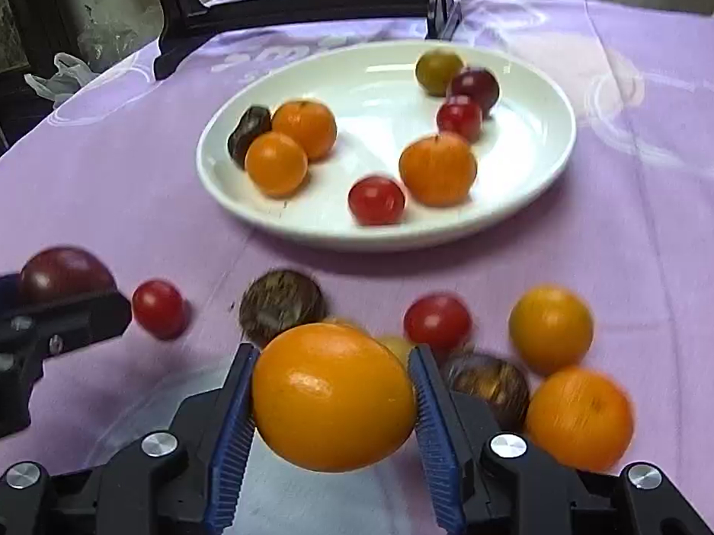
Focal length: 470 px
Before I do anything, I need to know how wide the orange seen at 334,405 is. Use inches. 1.4
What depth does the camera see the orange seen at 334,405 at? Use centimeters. 9.4
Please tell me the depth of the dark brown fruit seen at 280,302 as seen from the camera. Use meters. 0.219
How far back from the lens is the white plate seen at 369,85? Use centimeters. 39.2
